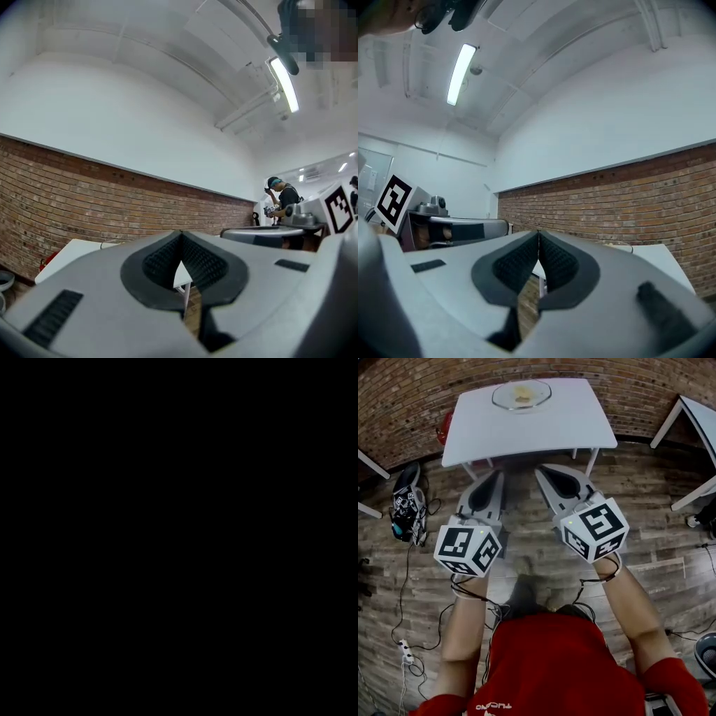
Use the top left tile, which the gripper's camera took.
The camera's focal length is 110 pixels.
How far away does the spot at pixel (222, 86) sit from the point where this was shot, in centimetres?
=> 156.5 centimetres
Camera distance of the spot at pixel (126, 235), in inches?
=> 35.6 inches
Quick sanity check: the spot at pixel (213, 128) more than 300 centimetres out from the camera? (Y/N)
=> N
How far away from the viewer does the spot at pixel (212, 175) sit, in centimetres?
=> 158.2 centimetres
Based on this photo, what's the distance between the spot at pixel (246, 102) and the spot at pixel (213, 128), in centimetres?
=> 77.7 centimetres
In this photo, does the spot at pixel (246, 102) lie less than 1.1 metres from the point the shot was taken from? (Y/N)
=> N
